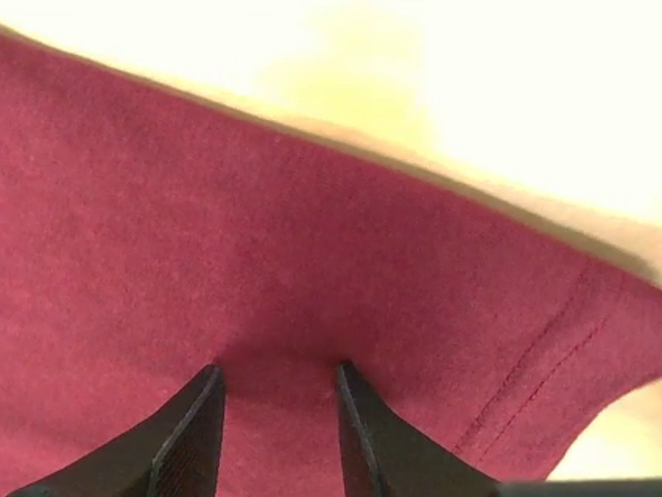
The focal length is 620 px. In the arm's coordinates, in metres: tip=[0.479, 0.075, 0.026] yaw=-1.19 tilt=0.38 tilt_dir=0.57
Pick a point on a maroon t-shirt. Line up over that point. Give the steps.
Maroon t-shirt: at (39, 232)
Going straight down, the gripper lands at: (282, 361)
Error right in the picture ≈ -0.056 m
Error up in the picture ≈ 0.034 m
Picture right, in the arm's axes = (cos(yaw), sin(yaw)) = (cos(-1.19), sin(-1.19)) = (0.372, -0.928)
Picture up, in the arm's axes = (-sin(yaw), cos(yaw)) = (0.928, 0.372)
Move = error right × picture right + error up × picture up = -0.056 × (0.372, -0.928) + 0.034 × (0.928, 0.372) = (0.011, 0.065) m
New position = tip + move = (0.479, 0.075) + (0.011, 0.065) = (0.490, 0.140) m
Length of the move = √(0.011² + 0.065²) = 0.066 m
Lined up to begin with (within 0.02 m)? 0.066 ≥ 0.02, so no
